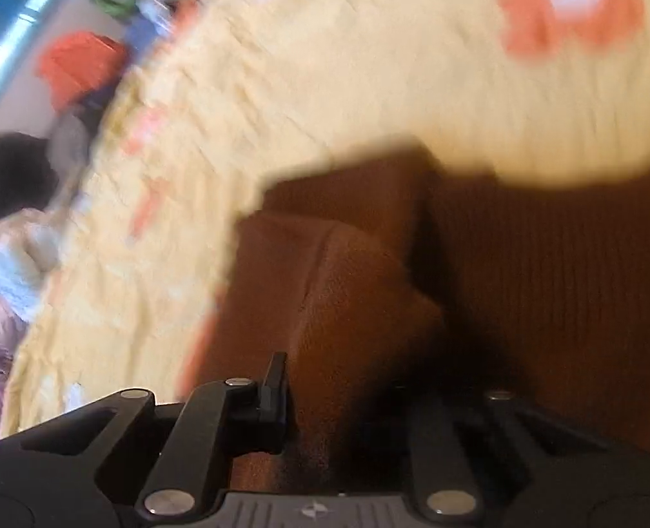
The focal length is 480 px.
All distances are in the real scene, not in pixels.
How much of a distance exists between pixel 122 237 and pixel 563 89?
0.472 meters

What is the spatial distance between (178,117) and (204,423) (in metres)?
0.516

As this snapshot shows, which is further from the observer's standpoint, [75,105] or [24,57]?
[24,57]

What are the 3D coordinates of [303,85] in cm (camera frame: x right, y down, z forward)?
(-1.6, -13.5, 34.5)

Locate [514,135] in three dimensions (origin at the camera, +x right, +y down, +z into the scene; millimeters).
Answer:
(83, -56, 192)

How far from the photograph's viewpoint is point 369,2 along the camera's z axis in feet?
1.077

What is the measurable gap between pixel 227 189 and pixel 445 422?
31.4 centimetres

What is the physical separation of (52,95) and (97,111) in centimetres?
55.8

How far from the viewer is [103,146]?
2.277 ft

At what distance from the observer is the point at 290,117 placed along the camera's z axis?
1.117 ft

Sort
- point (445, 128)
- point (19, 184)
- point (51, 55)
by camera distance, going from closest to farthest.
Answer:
point (445, 128), point (19, 184), point (51, 55)

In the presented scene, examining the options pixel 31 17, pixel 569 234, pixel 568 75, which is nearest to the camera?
pixel 569 234

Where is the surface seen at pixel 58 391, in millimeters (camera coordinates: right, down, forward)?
(-317, 155, 496)

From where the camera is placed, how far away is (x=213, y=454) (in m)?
0.070

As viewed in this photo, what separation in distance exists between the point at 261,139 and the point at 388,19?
0.132 meters

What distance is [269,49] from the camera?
42.1 cm

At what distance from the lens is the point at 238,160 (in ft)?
1.223

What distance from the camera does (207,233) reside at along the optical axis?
1.190 feet

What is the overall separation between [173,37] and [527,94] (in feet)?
2.410

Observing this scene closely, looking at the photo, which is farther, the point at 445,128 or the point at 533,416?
the point at 445,128

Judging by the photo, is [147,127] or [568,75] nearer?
[568,75]

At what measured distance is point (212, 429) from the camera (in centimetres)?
7.7

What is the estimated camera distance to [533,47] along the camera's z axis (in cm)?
20.0
